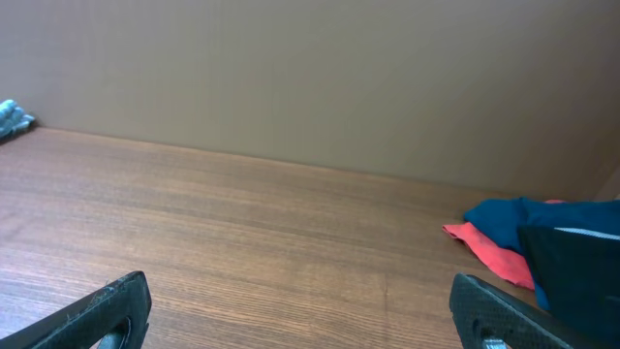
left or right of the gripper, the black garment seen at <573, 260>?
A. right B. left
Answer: A
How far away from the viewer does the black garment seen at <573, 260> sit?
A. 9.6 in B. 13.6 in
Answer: B
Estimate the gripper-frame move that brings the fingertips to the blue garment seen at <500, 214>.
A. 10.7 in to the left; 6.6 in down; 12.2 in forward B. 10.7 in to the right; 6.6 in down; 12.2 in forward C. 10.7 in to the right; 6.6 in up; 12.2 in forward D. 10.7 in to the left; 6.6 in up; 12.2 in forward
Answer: B
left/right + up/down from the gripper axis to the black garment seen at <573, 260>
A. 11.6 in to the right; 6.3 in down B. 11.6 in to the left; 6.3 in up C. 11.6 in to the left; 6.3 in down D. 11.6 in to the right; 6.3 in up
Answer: A
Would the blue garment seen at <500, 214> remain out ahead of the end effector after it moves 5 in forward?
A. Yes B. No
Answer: A
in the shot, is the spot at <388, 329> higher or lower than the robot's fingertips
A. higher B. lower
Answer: B
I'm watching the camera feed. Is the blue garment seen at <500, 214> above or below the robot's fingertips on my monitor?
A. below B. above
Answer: B
